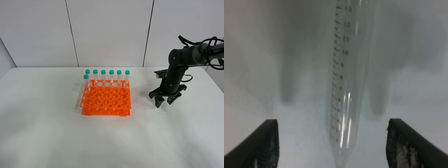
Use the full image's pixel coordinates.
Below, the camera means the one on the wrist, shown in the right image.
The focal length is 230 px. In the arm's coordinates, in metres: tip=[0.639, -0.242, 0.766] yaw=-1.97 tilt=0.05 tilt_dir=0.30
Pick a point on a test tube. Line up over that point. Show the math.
Test tube: pixel (349, 79)
Spot straight below the gripper: (329, 112)
Error right in the image: about 0.011 m
Error up in the image: about 0.022 m
Image right, in the arm's axes = (cos(yaw), sin(yaw)) = (cos(-1.97), sin(-1.97)) = (-0.389, -0.921)
Image up, in the arm's axes = (-sin(yaw), cos(yaw)) = (0.921, -0.389)
Move = error right * image right + error up * image up = 0.011 * (-0.389, -0.921) + 0.022 * (0.921, -0.389) = (0.016, -0.019) m
New position = tip + move = (0.639, -0.242) + (0.016, -0.019) = (0.655, -0.261) m
Length of the move = sqrt(0.016^2 + (-0.019)^2) = 0.025 m
Lined up before the move (within 0.02 m)? 0.025 >= 0.02, so no
